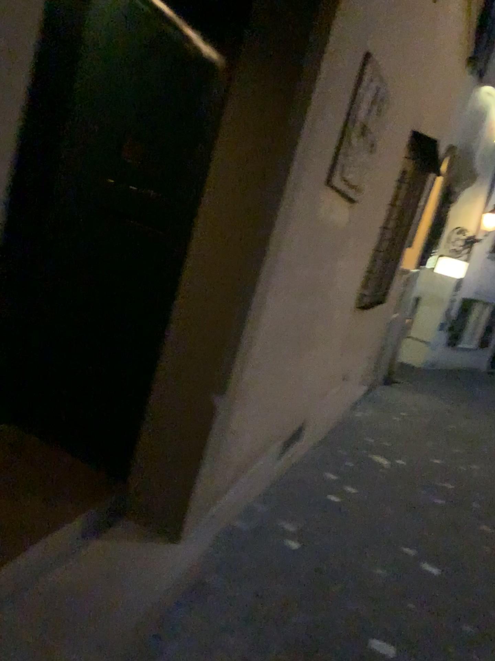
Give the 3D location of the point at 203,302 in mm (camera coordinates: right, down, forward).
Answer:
(-163, -80, 2088)

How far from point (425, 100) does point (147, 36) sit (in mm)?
3167

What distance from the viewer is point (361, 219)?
4.05 m

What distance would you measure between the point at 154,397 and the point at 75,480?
472 millimetres

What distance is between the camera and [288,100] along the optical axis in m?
1.92

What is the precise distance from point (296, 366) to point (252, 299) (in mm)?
1536

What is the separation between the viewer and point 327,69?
2.13 m

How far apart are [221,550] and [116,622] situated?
3.08 feet

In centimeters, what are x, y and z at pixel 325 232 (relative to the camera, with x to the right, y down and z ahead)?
(43, -50, 305)

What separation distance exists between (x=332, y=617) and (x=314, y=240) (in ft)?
5.92

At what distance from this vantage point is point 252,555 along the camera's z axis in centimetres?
272

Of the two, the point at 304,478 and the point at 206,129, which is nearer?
the point at 206,129

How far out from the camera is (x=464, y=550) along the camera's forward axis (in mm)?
3992

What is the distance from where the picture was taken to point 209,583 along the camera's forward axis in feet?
7.68

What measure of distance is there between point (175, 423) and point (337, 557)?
1499mm

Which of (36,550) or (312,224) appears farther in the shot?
(312,224)

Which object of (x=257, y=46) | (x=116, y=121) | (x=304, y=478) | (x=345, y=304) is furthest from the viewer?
(x=345, y=304)

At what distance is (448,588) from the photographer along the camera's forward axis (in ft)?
10.6

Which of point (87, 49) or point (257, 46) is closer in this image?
point (257, 46)

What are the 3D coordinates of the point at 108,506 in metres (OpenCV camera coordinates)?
(-0.58, 0.76, 2.29)

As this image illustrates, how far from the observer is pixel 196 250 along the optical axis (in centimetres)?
208

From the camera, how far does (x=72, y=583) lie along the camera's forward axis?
6.11 ft

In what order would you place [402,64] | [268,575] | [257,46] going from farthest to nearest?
[402,64]
[268,575]
[257,46]
